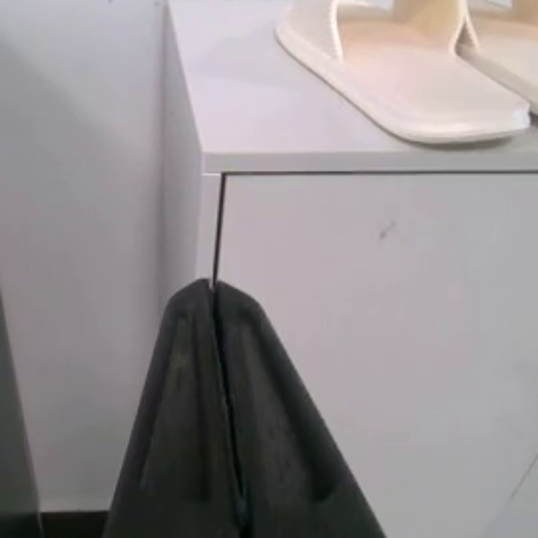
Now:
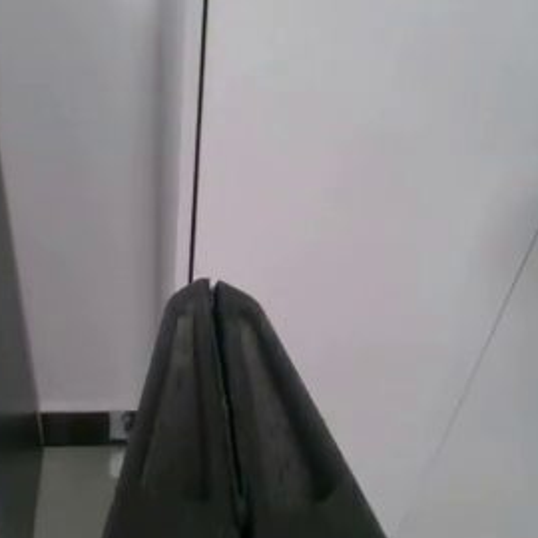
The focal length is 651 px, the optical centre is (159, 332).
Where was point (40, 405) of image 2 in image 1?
[41, 505]
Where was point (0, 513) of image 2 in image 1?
out of view
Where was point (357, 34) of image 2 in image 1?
[369, 286]
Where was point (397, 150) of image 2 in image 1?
[407, 377]
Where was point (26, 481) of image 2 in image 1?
out of view
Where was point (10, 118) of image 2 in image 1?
[12, 252]
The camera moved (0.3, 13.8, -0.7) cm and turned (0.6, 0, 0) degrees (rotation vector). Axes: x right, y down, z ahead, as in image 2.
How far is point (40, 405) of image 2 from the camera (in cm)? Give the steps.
Match in image 1: (41, 505)
Lens distortion: small
With the camera's turn undone = (41, 505) rotated by (-0.6, 0, 0) degrees = (41, 512)
Disparity in y = 512 − 405 = 107 px
Pixels from centre = 512 − 332 = 180 px
Depth = (focal length × move down − pixels from centre × move ahead) / disparity = (651 × 13.8 − 180 × (-0.7)) / 107 = (8983.8 − (-126)) / 107 = 9109.8 / 107 = 85.1 cm
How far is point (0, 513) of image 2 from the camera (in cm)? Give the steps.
Match in image 1: out of view, so can't triangulate
Depth by eye ≈ 61.5 cm
